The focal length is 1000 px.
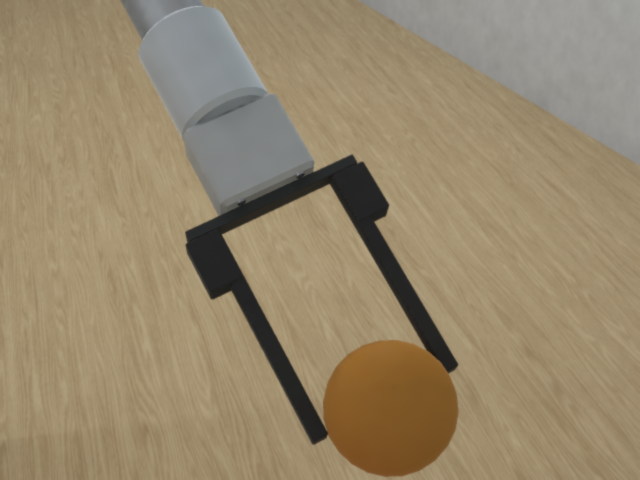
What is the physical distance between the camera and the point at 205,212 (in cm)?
278.4

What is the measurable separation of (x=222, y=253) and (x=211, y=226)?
0.053 feet

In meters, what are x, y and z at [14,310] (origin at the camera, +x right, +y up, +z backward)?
(-0.718, -0.166, -2.342)

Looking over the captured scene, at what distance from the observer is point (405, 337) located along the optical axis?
2.317 m

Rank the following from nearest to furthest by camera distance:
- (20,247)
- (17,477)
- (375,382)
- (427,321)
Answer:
(375,382), (427,321), (17,477), (20,247)

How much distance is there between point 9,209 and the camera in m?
2.751

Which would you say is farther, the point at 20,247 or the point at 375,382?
the point at 20,247

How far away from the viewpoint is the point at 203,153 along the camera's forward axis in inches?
20.24

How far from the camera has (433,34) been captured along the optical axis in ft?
13.283

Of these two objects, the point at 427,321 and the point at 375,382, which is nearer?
the point at 375,382

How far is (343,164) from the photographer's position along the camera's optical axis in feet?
1.728

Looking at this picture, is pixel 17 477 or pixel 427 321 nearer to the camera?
pixel 427 321

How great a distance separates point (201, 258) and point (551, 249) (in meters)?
2.293

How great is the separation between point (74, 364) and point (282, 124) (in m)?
1.766

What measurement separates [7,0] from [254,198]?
414.6 cm

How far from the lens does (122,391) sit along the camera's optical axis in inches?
82.95

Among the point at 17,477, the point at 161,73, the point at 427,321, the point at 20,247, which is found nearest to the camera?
the point at 427,321

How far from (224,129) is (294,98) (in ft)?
9.934

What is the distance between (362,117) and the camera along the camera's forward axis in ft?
11.147

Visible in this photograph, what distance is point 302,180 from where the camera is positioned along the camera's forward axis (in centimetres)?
52.2

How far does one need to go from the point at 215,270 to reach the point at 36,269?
2.103 m

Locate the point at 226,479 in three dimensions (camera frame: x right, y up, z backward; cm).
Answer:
(-17.8, -45.6, -189.8)

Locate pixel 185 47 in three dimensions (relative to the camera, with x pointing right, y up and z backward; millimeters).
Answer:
(-71, 101, -525)
